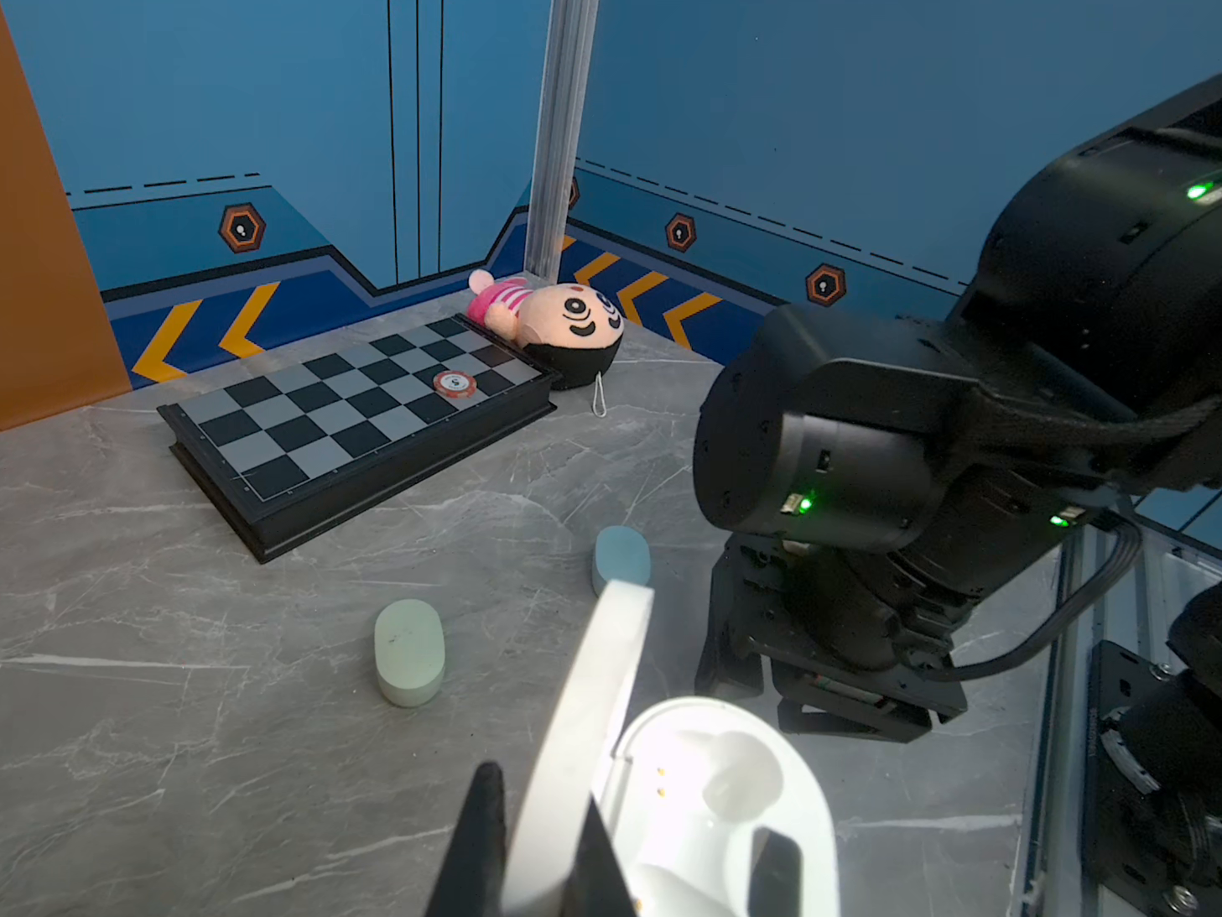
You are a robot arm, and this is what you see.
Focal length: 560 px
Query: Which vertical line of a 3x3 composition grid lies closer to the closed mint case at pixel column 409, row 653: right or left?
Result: Left
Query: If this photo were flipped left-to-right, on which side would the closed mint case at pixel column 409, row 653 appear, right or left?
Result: Right
